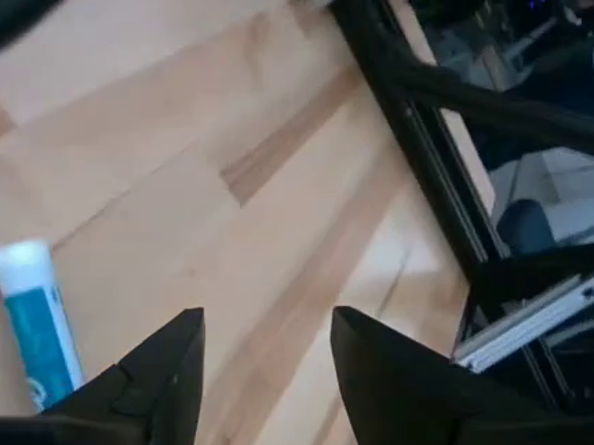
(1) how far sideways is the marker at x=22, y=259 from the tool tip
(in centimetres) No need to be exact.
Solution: Left 8 centimetres.
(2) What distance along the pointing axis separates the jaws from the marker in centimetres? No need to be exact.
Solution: About 4 centimetres.
